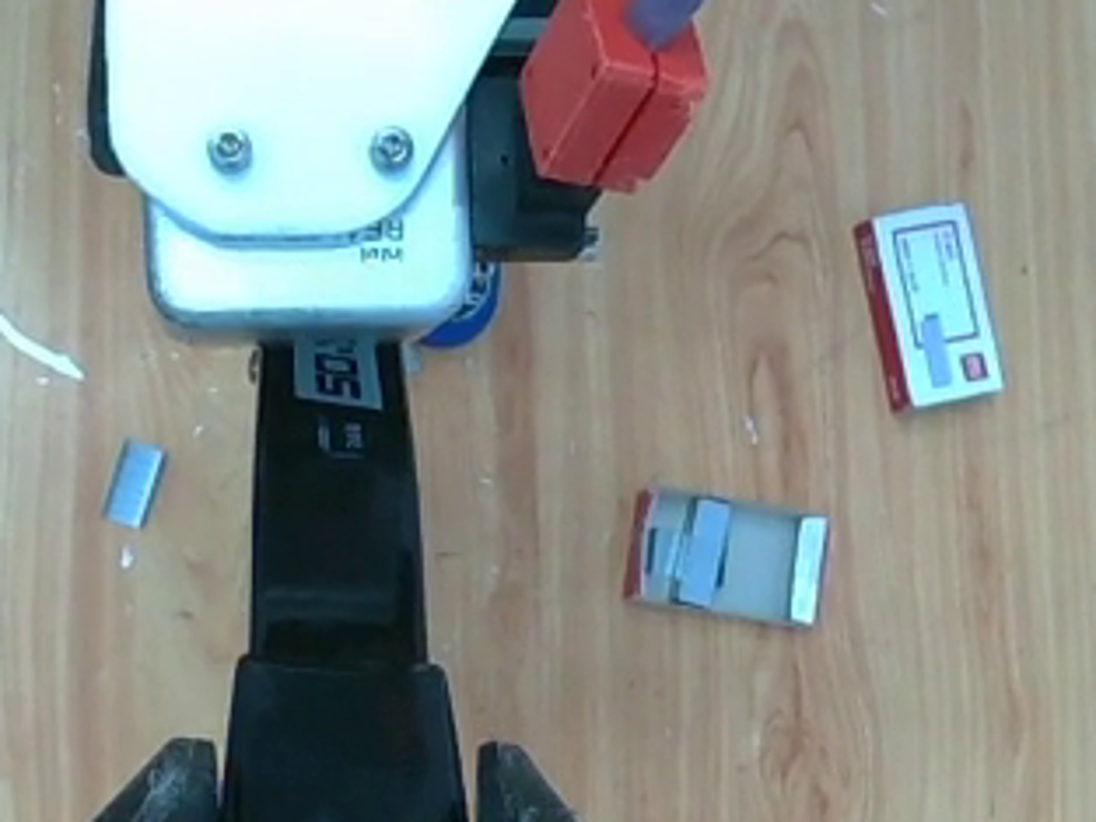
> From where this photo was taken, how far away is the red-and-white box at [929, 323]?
48.1 cm
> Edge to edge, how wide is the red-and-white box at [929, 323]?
4.3 cm
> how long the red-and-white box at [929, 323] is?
6.9 cm
